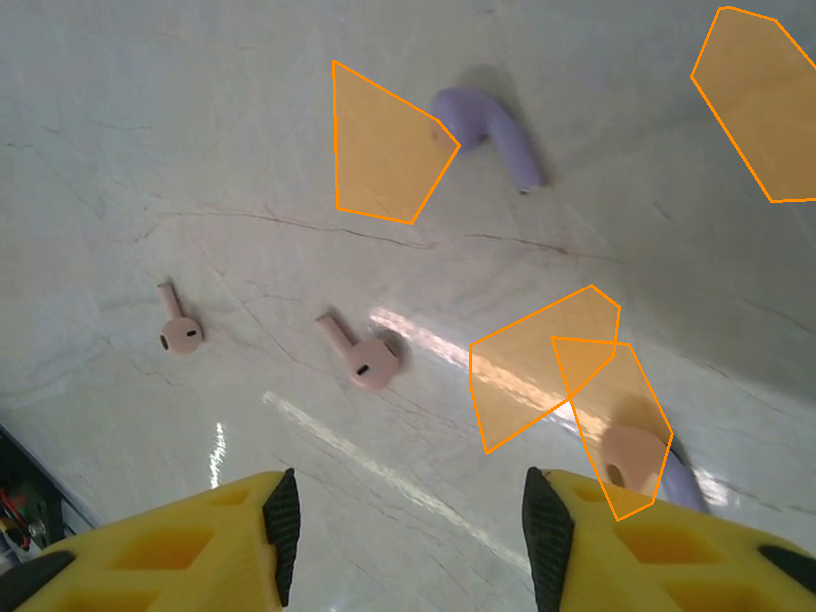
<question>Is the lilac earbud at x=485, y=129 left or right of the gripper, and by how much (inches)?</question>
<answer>right 0.7 inches</answer>
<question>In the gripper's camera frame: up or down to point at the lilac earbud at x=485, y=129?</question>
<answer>up</answer>
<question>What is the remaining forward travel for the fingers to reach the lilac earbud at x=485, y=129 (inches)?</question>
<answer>2.2 inches</answer>
